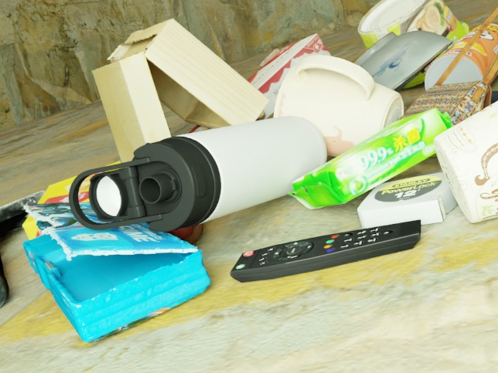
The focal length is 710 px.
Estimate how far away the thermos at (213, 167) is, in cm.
56.1
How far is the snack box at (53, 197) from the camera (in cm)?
76.8
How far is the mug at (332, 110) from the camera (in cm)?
66.2
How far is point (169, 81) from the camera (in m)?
0.692
